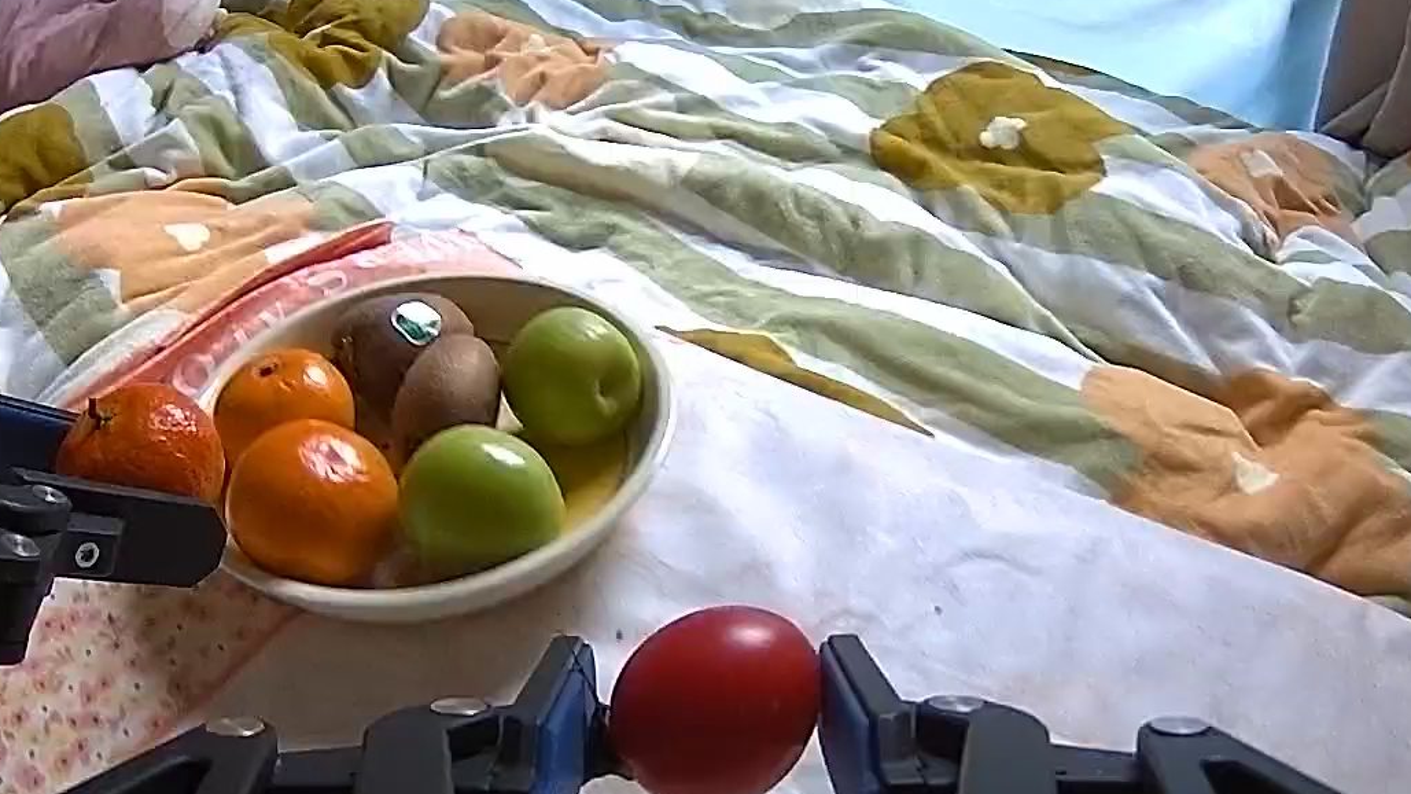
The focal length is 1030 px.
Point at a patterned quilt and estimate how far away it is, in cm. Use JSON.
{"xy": [1349, 370], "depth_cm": 70.9}
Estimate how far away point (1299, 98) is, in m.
1.258
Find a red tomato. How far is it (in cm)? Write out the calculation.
Pixel: (717, 704)
Opposite edges: (632, 770), (807, 640)
Span in the image = √((807 - 632)² + (770 - 640)²) = 218 px
True span ≈ 2.9 cm
Distance = focal length · true span / span in the image = 1030 · 2.9 / 218 = 13.7 cm
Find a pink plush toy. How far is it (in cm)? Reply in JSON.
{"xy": [136, 3], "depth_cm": 100.4}
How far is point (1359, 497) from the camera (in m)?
0.605
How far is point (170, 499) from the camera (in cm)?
18.4
